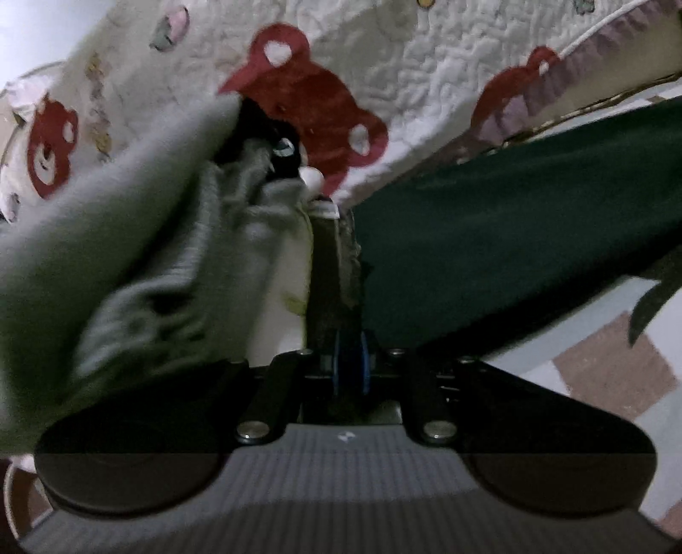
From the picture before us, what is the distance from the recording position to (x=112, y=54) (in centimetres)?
34.2

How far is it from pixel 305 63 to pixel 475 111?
238 millimetres

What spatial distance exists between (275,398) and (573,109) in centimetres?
55.0

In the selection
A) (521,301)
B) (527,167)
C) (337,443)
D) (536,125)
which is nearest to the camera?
(337,443)

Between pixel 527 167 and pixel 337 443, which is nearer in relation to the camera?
pixel 337 443

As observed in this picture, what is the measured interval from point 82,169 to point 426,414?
66.1 centimetres

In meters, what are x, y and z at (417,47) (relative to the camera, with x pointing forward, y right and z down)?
(0.340, 0.097, -0.289)

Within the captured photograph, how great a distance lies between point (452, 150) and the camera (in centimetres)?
41.3

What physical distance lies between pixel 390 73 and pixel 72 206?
1.305 feet

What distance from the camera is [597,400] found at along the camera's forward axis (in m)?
0.125

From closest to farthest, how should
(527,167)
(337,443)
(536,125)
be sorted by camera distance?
(337,443) → (527,167) → (536,125)

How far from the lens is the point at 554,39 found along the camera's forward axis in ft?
0.984

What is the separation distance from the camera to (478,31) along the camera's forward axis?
0.315 meters

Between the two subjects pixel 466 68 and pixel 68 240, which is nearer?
pixel 68 240

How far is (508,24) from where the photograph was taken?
30.1 cm

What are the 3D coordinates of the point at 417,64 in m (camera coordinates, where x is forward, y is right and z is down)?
(0.353, 0.097, -0.268)

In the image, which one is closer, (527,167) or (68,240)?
(68,240)

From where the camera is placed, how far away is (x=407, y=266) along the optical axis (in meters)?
0.296

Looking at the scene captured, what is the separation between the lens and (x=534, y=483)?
0.135 feet

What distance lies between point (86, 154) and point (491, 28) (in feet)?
2.263

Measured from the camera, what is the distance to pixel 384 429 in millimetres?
63

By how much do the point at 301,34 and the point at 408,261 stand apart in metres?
0.320

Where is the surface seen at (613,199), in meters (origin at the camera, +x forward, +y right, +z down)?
(0.215, 0.252, -0.064)
